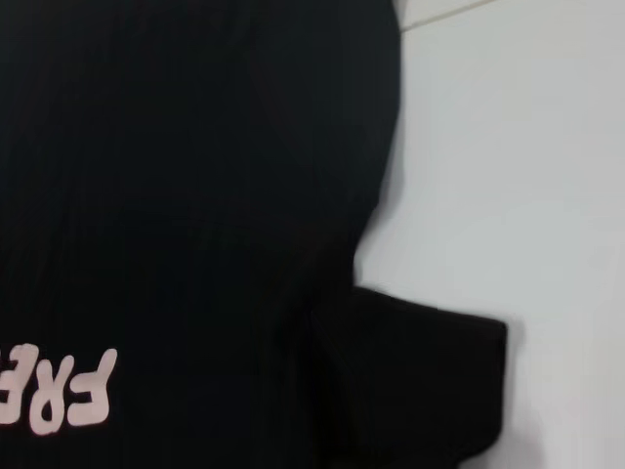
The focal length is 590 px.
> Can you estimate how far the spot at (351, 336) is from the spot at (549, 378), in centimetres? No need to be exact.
That's roughly 10 cm.
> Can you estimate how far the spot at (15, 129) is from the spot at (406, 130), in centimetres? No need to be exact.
That's roughly 40 cm.
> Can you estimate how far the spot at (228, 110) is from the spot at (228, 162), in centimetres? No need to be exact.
That's roughly 5 cm.
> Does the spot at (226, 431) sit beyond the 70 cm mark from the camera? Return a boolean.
False
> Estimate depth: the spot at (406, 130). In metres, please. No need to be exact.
The depth is 0.34 m.
